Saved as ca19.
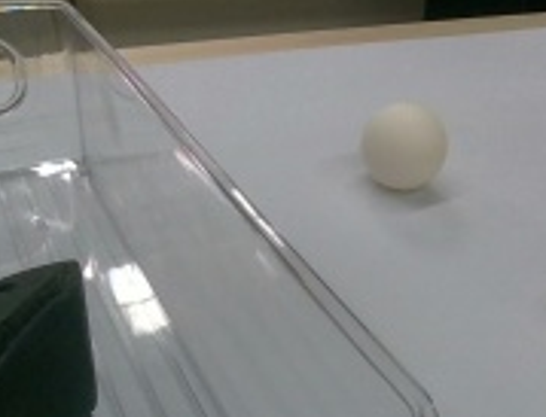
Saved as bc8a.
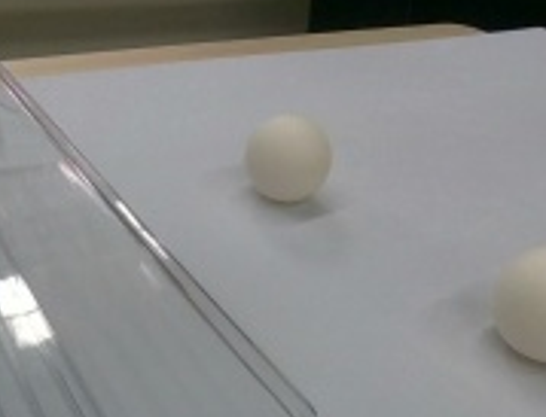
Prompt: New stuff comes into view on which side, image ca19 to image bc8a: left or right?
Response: right

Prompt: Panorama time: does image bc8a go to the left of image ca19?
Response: no

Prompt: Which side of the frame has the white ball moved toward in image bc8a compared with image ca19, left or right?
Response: left

